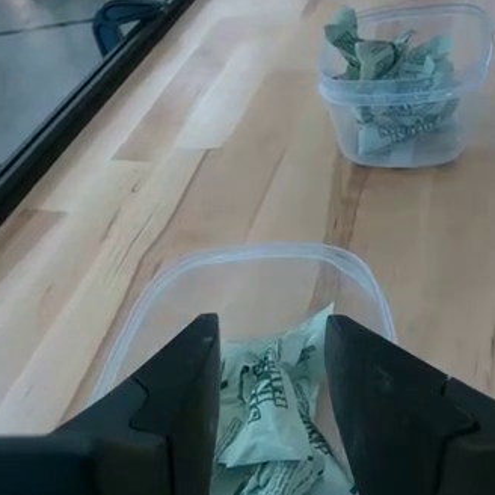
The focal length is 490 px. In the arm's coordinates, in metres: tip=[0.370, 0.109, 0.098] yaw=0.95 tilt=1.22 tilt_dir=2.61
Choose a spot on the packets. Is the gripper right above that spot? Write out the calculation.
Packets: pixel (261, 418)
Spot straight below the gripper: (313, 464)
Gap right in the picture ≈ -0.013 m
Gap up in the picture ≈ 0.011 m
Picture right, in the arm's axes = (cos(yaw), sin(yaw)) = (cos(0.95), sin(0.95)) = (0.582, 0.813)
Picture up, in the arm's axes = (-sin(yaw), cos(yaw)) = (-0.813, 0.582)
Move = gap right × picture right + gap up × picture up = -0.013 × (0.582, 0.813) + 0.011 × (-0.813, 0.582) = (-0.017, -0.004) m
Target = tip + move = (0.370, 0.109) + (-0.017, -0.004) = (0.353, 0.105) m
Distance to move = √((-0.017)² + (-0.004)²) = 0.017 m
Lined up (within 0.02 m)? 0.017 < 0.02, so yes
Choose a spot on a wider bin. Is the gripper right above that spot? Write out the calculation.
Wider bin: pixel (255, 301)
Spot straight below the gripper: (313, 464)
Gap right in the picture ≈ -0.019 m
Gap up in the picture ≈ 0.091 m
Picture right, in the arm's axes = (cos(yaw), sin(yaw)) = (cos(0.95), sin(0.95)) = (0.582, 0.813)
Picture up, in the arm's axes = (-sin(yaw), cos(yaw)) = (-0.813, 0.582)
Move = gap right × picture right + gap up × picture up = -0.019 × (0.582, 0.813) + 0.091 × (-0.813, 0.582) = (-0.085, 0.038) m
Target = tip + move = (0.370, 0.109) + (-0.085, 0.038) = (0.285, 0.147) m
Distance to move = √((-0.085)² + 0.038²) = 0.093 m
Lined up (within 0.02 m)? 0.093 ≥ 0.02, so no
